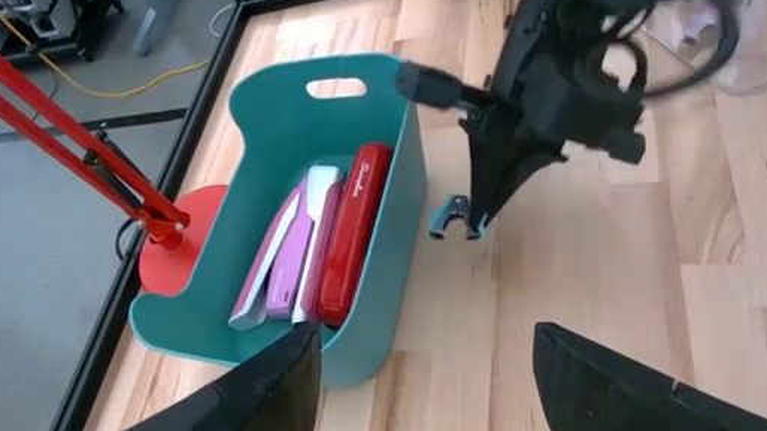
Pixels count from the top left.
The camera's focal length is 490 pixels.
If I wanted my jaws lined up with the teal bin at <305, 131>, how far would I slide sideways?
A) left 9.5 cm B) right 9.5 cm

A

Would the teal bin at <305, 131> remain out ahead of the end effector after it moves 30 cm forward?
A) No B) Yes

B

